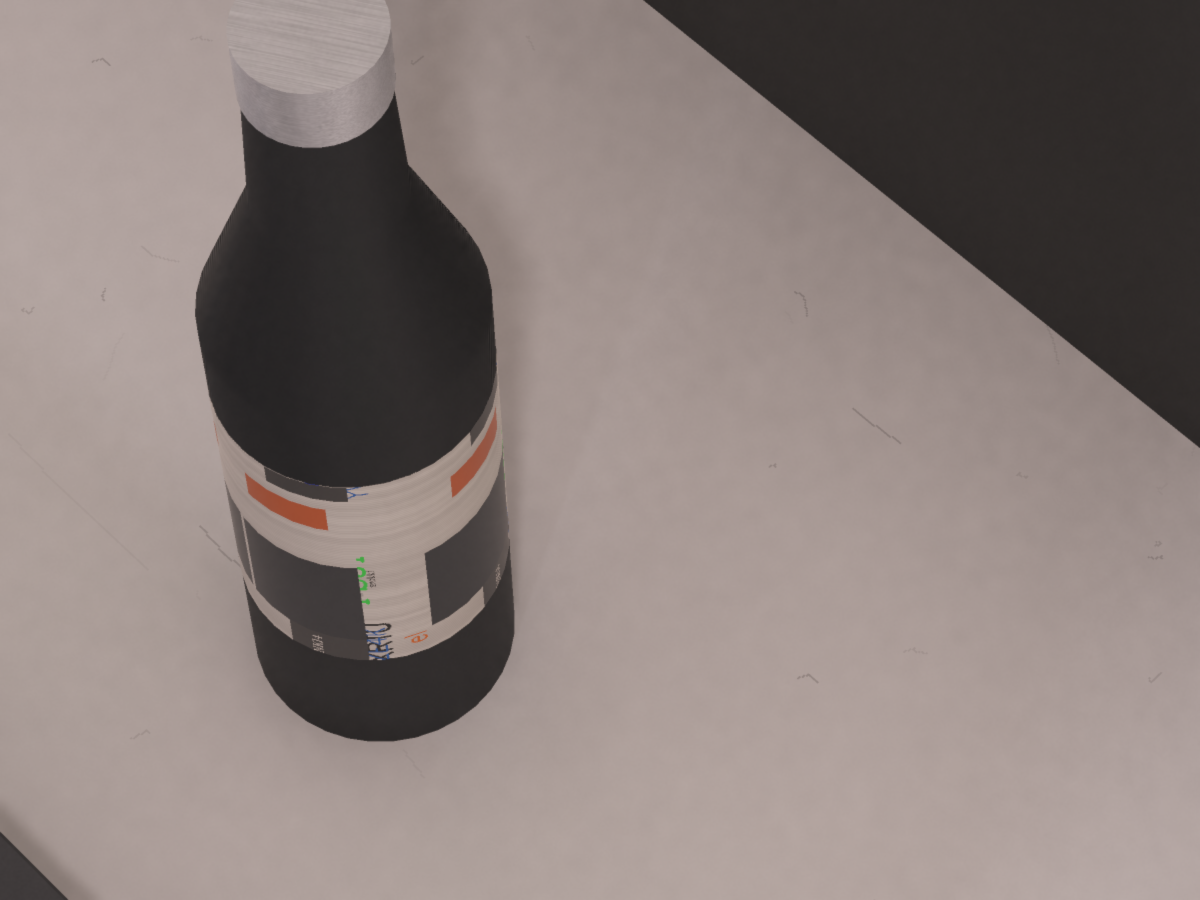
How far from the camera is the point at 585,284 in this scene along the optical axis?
100.2 centimetres

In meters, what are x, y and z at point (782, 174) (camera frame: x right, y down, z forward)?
(0.045, -0.068, 1.018)

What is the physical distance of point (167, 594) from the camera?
960mm

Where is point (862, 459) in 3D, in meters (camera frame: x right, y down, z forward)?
(0.062, 0.002, 0.976)

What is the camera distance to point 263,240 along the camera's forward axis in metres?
0.798

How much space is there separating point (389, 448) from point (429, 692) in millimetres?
108

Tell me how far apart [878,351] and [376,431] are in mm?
202

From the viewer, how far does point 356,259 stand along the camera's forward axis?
0.796 metres

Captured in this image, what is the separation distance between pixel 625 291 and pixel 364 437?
0.187m

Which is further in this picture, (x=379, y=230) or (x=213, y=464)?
(x=213, y=464)

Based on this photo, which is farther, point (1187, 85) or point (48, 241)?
point (48, 241)

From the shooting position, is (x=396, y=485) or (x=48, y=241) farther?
(x=48, y=241)

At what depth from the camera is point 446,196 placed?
3.332ft

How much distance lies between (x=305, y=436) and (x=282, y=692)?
130 mm

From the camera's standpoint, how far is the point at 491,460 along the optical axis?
871 mm

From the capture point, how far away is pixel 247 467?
85.1cm

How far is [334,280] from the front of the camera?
0.798m

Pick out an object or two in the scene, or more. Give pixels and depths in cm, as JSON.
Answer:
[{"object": "bottle", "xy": [354, 390], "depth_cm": 81.5}]
